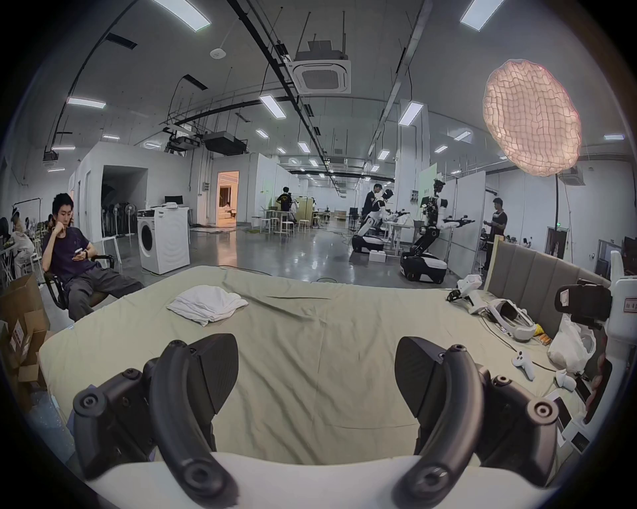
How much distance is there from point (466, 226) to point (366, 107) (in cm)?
523.5

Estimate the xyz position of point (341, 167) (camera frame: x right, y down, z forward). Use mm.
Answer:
(912, -3546, 7045)

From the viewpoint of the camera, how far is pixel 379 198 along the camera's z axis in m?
3.806

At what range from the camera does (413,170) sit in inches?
201.01

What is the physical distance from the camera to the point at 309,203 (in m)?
6.676

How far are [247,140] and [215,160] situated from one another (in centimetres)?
152.7

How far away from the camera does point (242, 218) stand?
21.945ft

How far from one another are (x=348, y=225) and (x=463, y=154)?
567.3 cm

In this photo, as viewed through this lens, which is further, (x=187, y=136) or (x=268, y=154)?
(x=268, y=154)

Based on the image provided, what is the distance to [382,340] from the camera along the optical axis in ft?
1.771

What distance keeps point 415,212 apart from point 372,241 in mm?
2466

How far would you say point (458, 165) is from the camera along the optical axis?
18.307 ft

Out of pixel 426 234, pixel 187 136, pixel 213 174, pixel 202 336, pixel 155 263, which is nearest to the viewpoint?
pixel 202 336

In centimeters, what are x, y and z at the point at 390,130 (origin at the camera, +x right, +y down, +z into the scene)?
(254.3, -442.5, 538.2)

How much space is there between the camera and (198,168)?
5.677 metres

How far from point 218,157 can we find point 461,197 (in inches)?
316.46

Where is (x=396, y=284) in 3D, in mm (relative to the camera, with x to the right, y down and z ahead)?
(1022, 389, 2337)

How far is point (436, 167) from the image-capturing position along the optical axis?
2.958 meters

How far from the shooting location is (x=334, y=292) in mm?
890

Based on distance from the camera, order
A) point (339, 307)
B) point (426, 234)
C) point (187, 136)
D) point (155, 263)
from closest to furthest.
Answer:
1. point (339, 307)
2. point (155, 263)
3. point (426, 234)
4. point (187, 136)

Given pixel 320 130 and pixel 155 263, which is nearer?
pixel 155 263

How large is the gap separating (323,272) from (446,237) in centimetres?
260.4

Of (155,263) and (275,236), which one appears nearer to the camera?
(155,263)
